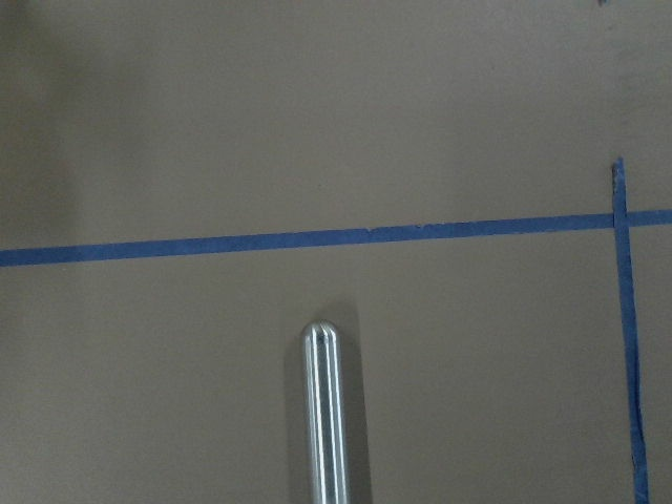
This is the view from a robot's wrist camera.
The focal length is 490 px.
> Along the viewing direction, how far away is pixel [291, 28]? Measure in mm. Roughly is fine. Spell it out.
three hundred five millimetres
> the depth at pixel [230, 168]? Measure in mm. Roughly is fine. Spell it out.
two hundred ninety-nine millimetres
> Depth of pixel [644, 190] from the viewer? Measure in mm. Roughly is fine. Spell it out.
three hundred eighteen millimetres
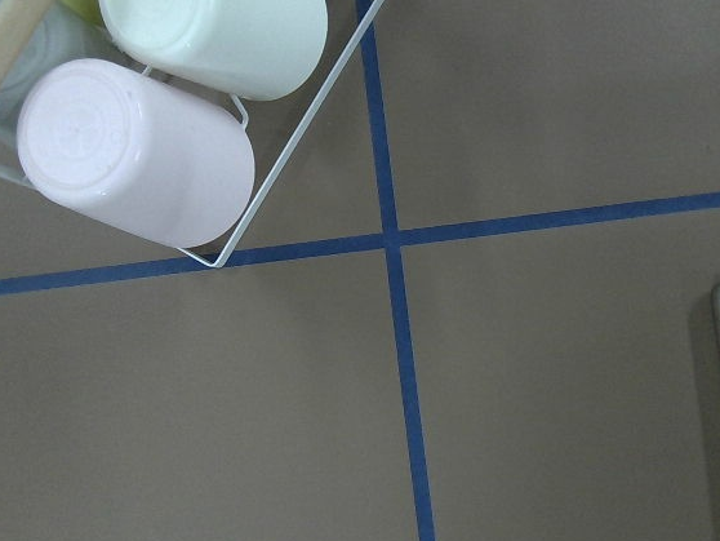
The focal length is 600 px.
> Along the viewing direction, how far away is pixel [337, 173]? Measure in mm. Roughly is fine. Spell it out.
three hundred eighty-three millimetres
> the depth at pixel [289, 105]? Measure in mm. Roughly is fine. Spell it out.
three hundred eighty-seven millimetres
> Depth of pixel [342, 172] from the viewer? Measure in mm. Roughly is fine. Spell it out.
three hundred eighty-three millimetres
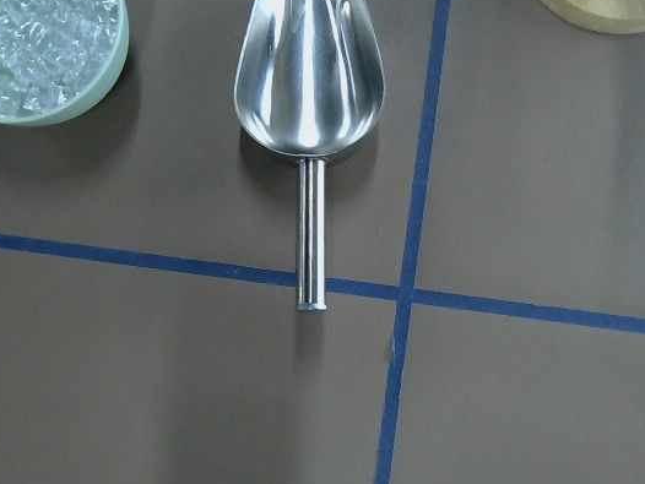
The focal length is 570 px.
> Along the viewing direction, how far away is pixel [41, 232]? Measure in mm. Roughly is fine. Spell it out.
four hundred four millimetres
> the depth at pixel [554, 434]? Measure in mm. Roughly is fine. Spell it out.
three hundred seventy-three millimetres
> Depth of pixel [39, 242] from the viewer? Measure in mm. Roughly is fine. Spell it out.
four hundred three millimetres
